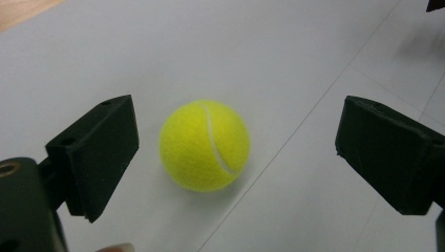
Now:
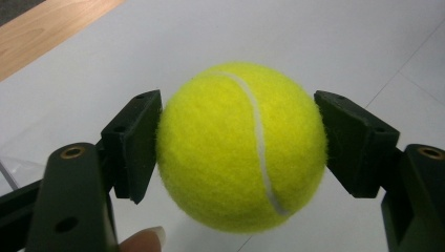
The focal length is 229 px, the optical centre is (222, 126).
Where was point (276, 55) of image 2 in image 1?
[229, 50]
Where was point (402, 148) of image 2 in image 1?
hidden
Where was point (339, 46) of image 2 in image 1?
[291, 42]
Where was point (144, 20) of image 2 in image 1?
[89, 18]
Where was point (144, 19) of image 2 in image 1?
[89, 17]
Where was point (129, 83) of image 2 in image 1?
[68, 79]
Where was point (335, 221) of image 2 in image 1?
[298, 215]
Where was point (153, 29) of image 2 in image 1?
[99, 27]
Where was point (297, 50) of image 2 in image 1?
[250, 46]
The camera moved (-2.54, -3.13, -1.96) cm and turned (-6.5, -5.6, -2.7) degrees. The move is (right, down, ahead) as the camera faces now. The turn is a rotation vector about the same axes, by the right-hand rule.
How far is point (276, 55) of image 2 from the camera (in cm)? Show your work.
Same point in image 1: (229, 50)
Lens distortion: small
Corrected for the turn = (229, 50) rotated by (6.5, 5.6, 2.7) degrees = (257, 20)
Shift in y = 20 - 55 = -35 px
Pixels from centre = 20 - 126 = -106 px
Depth = (focal length · move down - pixels from centre · move ahead) / shift = (229 · (-3.13) - (-106) · (-1.96)) / (-35) = (-716.77 - 207.76) / (-35) = -924.53 / (-35) = 26.4 cm
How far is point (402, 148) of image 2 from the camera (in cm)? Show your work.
Same point in image 1: hidden, so can't triangulate
Depth ≈ 23.1 cm
